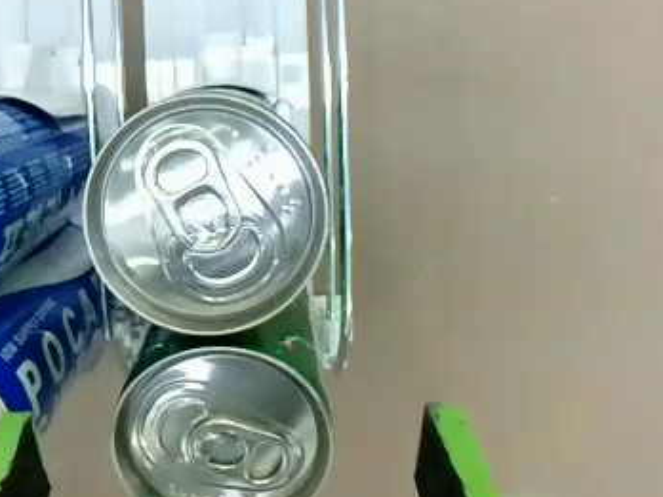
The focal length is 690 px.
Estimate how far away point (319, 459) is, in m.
0.154
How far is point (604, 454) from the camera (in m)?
0.307
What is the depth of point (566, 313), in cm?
29.3
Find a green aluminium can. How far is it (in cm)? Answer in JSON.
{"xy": [221, 421], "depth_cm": 15.0}
